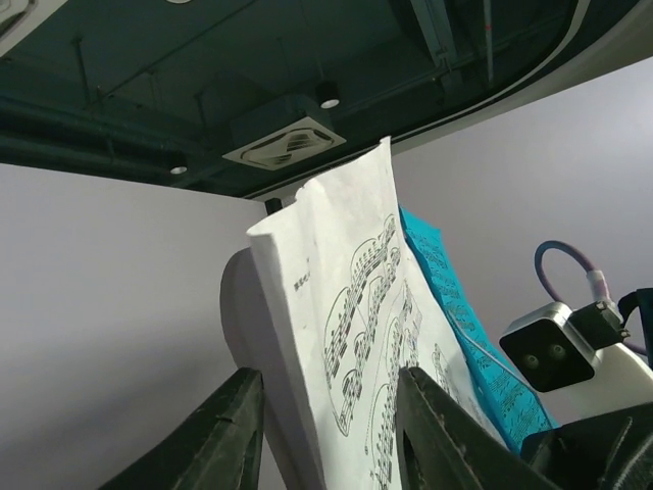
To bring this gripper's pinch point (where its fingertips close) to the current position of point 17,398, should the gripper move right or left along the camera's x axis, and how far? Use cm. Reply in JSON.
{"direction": "left", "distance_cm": 31.1}

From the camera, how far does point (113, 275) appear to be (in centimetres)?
54.3

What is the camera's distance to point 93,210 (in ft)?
1.785

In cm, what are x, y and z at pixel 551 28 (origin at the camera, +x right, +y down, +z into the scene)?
(169.1, -161.6, 292.4)

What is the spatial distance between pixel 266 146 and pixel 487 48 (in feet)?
6.529

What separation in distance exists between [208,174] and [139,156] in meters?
0.649

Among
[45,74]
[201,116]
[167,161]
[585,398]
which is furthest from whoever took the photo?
[167,161]

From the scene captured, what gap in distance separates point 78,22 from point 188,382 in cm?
268.0

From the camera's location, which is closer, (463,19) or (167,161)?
(463,19)

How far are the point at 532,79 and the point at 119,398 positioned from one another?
3.603 meters

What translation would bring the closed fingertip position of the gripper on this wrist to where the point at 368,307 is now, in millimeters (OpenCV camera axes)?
(18, -8, 77)

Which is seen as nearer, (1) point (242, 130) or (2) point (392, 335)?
(2) point (392, 335)

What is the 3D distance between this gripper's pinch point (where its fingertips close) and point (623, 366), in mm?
205

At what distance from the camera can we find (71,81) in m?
2.815

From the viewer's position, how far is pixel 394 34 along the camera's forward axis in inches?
117.15

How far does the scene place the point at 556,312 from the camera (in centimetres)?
22.4

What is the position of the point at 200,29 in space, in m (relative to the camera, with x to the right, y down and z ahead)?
(-0.808, -1.427, 2.601)

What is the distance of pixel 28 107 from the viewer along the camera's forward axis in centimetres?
295.1

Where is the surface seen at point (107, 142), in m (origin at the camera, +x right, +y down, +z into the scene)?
(-1.878, -0.904, 3.448)

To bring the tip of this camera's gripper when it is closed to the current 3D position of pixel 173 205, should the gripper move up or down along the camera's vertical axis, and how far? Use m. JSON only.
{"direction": "up", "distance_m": 0.106}

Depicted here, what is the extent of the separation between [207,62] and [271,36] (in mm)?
512

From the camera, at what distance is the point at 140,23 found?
8.111ft

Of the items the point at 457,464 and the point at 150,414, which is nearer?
the point at 457,464

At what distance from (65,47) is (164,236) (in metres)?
2.663

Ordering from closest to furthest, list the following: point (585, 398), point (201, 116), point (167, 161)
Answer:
point (585, 398) → point (201, 116) → point (167, 161)

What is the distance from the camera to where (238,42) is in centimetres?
277.8

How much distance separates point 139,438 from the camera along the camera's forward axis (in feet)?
1.657
